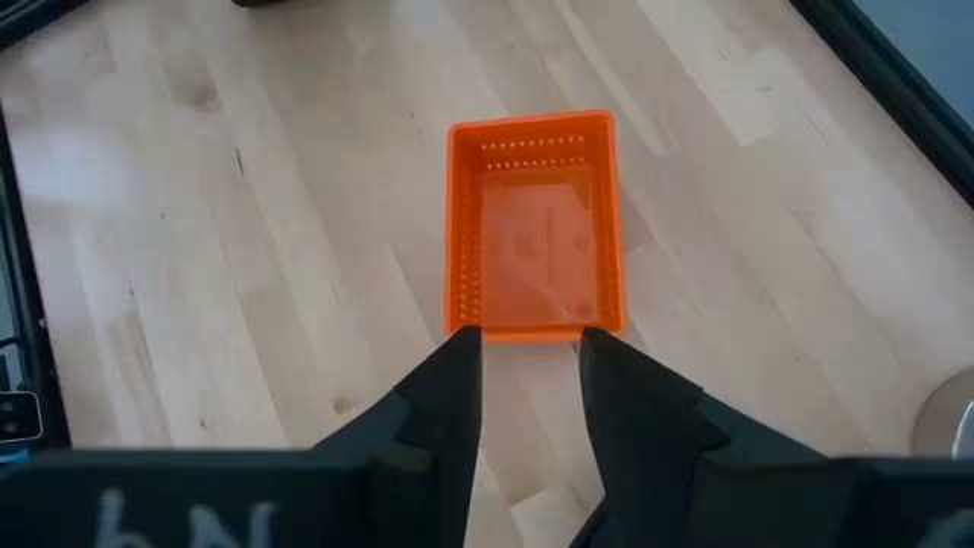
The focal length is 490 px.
how far from the orange basket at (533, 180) are the gripper tips right now
Answer: 28.5 cm
